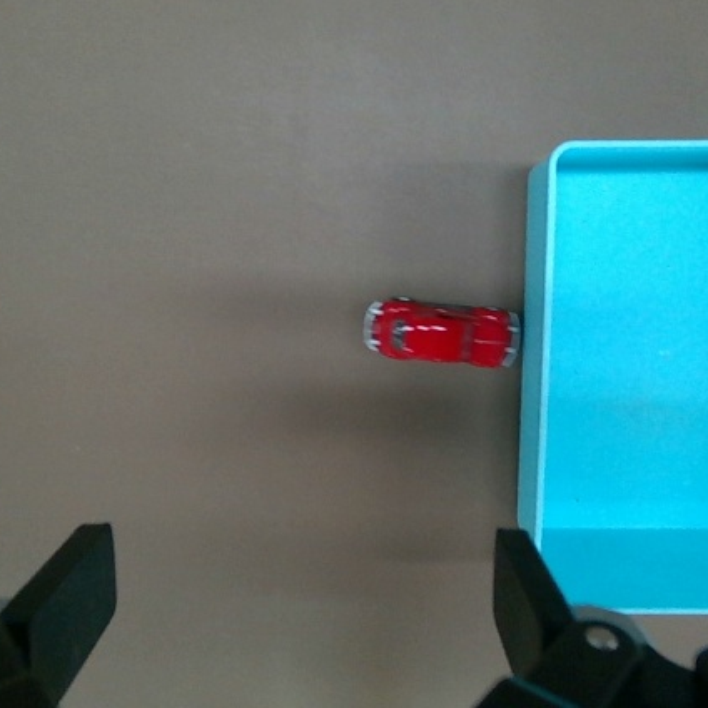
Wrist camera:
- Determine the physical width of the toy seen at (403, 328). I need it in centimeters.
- I'd estimate 4 centimeters.
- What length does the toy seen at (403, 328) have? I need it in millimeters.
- It's 117 millimeters long.
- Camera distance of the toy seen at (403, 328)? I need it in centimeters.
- Estimated at 48 centimeters.
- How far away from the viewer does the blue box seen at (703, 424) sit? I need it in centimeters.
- 52 centimeters.
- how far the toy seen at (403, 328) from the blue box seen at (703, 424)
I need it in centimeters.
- Approximately 26 centimeters.
